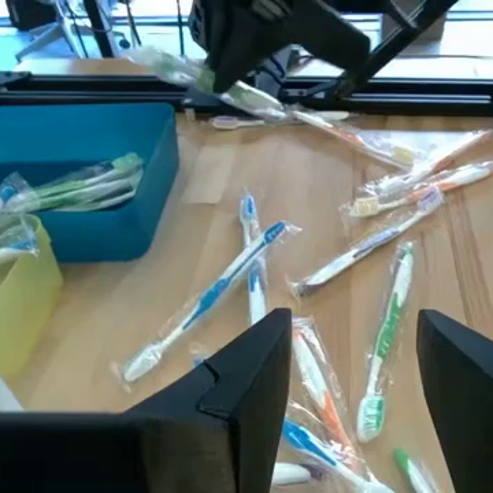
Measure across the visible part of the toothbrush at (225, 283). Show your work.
Real size ≈ 18.5 cm
Edge pixels: (125, 380), (286, 225)
Size in the image = √((286 - 125)² + (380 - 225)²) = 223 px
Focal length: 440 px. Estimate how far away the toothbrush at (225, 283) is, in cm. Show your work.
Distance = focal length · real size / size in the image = 440 · 18.5 / 223 = 36.5 cm
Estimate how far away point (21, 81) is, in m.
0.65
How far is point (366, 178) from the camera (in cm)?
49.5
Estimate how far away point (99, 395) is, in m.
0.32
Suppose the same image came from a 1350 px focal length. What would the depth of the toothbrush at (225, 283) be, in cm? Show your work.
Distance = focal length · real size / size in the image = 1350 · 18.5 / 223 = 112.0 cm
